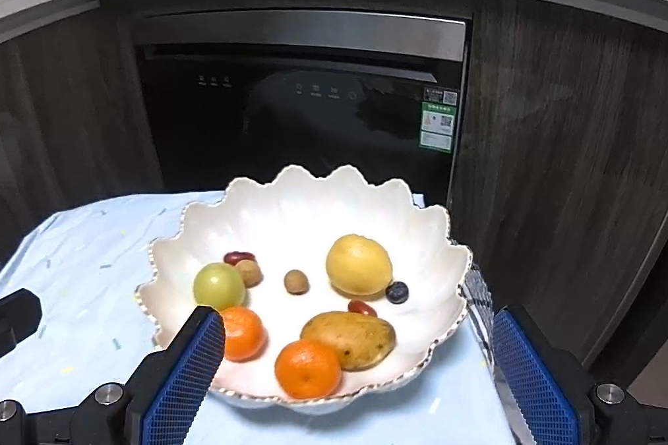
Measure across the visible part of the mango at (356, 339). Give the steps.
Actual size ≈ 6.3 cm
Edge pixels: (319, 313), (384, 359)
Size in pixels = √((384 − 319)² + (359 − 313)²) = 80 px
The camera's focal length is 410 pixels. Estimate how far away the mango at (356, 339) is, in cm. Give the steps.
Depth = focal length × actual size / size in pixels = 410 × 6.3 / 80 = 32.3 cm
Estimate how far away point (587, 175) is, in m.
0.472
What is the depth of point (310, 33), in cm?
51.4
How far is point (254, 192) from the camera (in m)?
0.438
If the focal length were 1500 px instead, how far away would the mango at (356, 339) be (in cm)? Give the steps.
Depth = focal length × actual size / size in pixels = 1500 × 6.3 / 80 = 118.1 cm
